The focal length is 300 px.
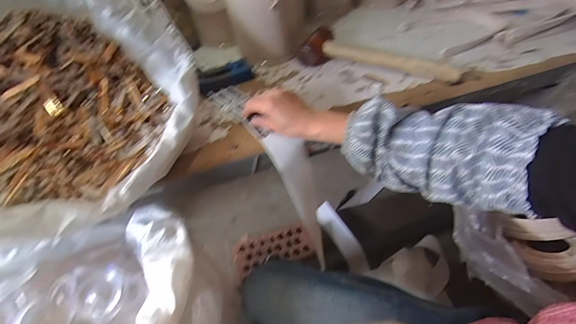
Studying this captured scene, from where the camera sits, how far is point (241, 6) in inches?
22.43

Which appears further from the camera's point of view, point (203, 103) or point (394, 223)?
point (394, 223)

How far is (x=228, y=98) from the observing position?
0.56 meters

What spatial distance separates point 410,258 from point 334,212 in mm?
259

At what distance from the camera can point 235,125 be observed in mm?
501

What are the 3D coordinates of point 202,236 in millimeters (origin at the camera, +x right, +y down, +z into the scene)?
(-324, 283, 1155)

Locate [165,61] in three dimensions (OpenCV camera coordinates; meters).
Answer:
(-0.187, -0.154, 0.465)

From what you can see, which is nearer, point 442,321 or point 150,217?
point 442,321

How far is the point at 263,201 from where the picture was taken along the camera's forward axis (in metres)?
1.23

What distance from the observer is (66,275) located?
0.42 meters

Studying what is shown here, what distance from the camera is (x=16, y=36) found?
1.591 feet

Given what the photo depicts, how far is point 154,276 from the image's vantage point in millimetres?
386

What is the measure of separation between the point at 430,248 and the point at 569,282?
15.12 inches

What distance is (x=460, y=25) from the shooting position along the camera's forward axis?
0.70 metres

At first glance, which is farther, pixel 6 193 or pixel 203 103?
pixel 203 103

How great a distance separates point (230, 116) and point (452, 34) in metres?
0.55

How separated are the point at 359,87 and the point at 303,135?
0.595 feet

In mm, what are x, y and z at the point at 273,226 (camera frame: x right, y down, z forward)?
(-58, 264, 1234)

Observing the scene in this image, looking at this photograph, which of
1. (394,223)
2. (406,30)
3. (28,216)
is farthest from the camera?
(394,223)

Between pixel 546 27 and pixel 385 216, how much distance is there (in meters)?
0.61

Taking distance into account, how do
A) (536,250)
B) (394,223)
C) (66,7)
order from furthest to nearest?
(394,223), (536,250), (66,7)

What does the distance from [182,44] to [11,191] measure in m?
0.41

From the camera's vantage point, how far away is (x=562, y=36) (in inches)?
24.32
